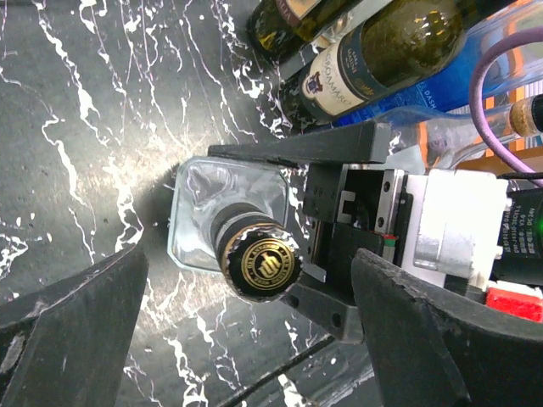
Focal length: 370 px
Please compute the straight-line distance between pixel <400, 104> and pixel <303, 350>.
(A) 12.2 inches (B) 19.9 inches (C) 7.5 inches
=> A
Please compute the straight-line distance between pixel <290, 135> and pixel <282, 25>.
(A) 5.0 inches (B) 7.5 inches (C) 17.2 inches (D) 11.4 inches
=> A
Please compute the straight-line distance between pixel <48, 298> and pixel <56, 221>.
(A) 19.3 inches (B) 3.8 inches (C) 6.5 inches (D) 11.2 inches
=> D
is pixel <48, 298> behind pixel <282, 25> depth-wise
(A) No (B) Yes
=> A
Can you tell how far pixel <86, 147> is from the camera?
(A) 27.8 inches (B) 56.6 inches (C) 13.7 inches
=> C
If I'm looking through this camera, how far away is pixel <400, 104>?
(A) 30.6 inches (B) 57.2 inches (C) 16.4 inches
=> C
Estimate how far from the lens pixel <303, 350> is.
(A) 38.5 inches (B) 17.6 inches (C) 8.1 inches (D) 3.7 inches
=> B
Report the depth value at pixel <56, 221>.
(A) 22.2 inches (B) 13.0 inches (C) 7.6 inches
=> B
